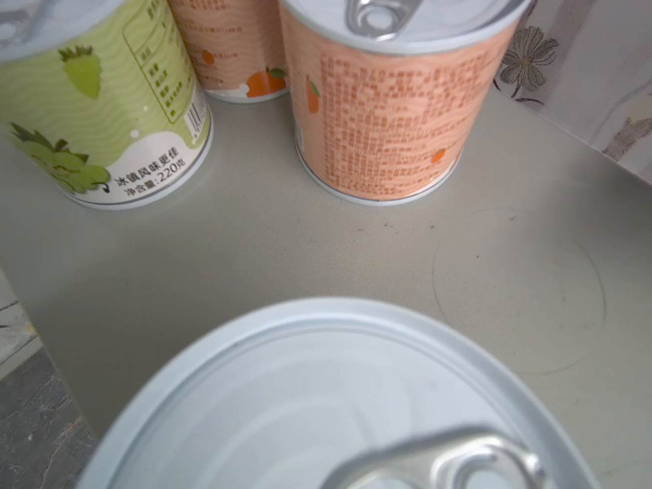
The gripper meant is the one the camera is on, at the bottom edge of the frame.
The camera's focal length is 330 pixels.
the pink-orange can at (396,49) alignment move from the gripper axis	right 2 cm and up 10 cm
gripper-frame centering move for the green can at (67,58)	left 7 cm and up 10 cm
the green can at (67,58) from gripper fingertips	13 cm
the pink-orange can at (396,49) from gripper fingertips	11 cm
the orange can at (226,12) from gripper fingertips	15 cm
